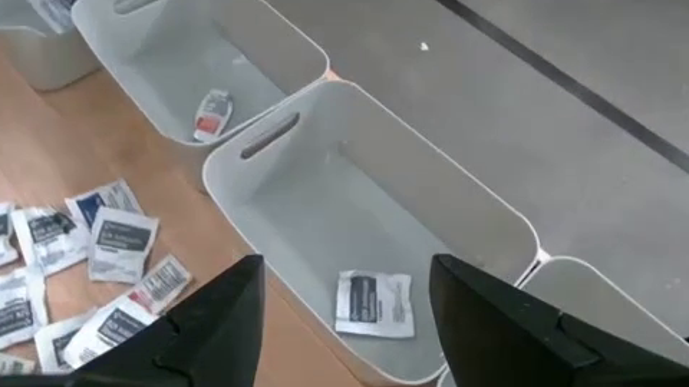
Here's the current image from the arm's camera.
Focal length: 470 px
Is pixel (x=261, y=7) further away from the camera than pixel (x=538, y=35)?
No
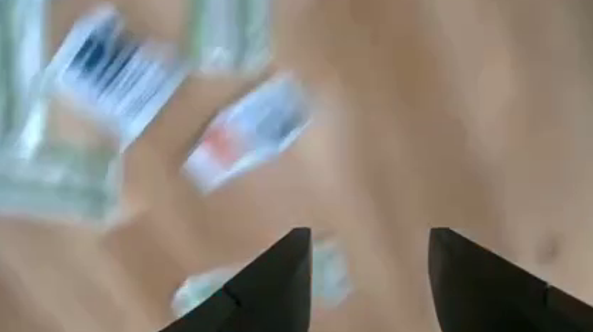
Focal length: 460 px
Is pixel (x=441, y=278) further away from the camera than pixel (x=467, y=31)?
No
